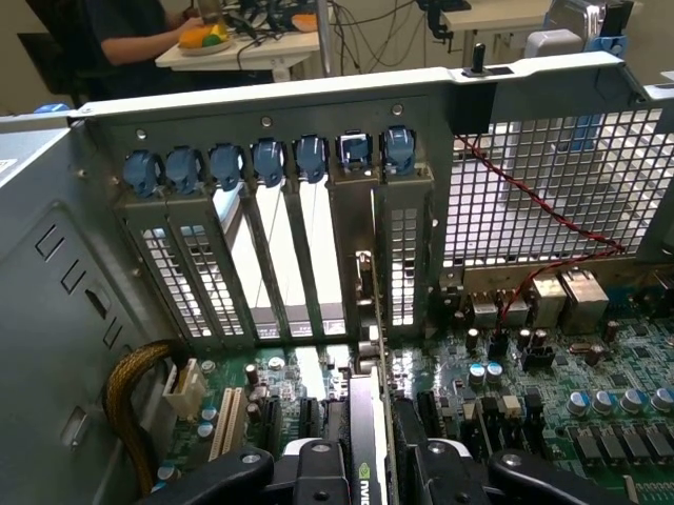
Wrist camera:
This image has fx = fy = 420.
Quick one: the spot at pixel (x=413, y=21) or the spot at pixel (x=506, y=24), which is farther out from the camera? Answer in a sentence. Comparing how far the spot at pixel (x=506, y=24) and the spot at pixel (x=413, y=21) are from the camera, the farther is the spot at pixel (x=413, y=21).
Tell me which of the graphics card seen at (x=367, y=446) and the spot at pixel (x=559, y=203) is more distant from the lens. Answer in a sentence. Between the graphics card seen at (x=367, y=446) and the spot at pixel (x=559, y=203), the one lying at greater depth is the spot at pixel (x=559, y=203).
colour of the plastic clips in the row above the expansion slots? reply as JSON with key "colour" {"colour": "blue"}
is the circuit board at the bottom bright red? No, it's green.
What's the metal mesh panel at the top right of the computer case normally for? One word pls Ventilation
